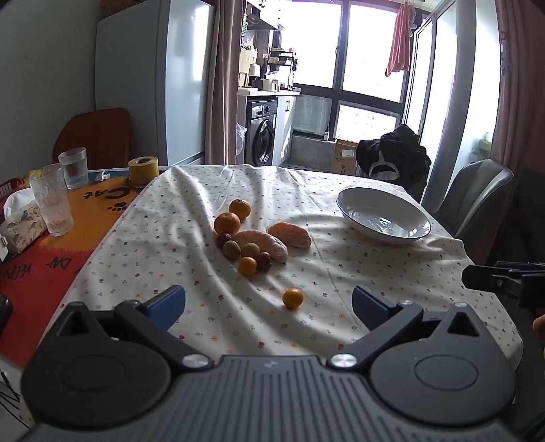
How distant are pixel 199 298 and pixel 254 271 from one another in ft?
0.273

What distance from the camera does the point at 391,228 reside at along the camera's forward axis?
0.480 meters

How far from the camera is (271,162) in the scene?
95.01 inches

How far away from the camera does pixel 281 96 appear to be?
2225 millimetres

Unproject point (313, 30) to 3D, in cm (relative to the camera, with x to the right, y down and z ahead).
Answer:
(51.3, -232.7, 228.9)

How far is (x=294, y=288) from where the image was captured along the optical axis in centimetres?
30.5

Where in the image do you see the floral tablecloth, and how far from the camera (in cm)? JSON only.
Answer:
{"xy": [341, 271], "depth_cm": 36.7}

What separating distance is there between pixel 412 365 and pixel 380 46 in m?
3.125

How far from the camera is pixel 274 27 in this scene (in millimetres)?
1898

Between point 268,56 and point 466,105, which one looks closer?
point 466,105

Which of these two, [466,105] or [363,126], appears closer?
[466,105]

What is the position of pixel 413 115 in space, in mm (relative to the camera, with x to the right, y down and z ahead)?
(1458, -1136, 2092)

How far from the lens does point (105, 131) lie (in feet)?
3.086

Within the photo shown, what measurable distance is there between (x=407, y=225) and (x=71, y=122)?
146.9cm

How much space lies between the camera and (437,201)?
1.288m

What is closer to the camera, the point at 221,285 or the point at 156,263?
the point at 221,285

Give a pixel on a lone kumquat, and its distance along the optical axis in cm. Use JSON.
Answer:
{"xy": [293, 297], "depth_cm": 29.5}

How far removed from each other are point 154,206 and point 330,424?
0.506 meters

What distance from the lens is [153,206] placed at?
47.3 cm
